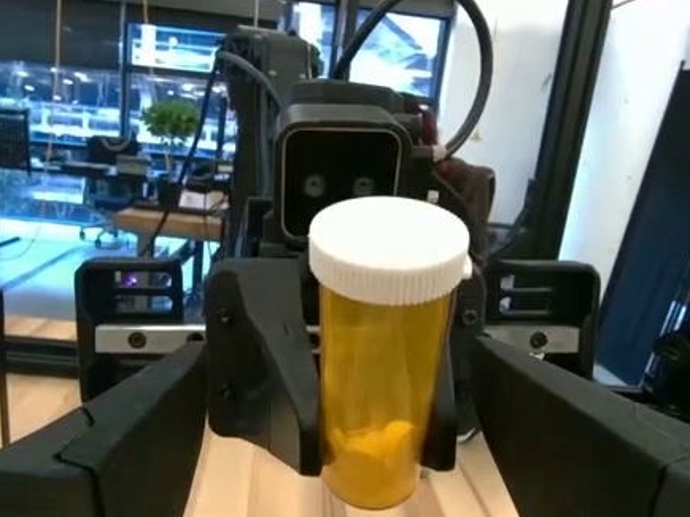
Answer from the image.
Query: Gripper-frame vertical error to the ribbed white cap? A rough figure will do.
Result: Up by 3 centimeters.
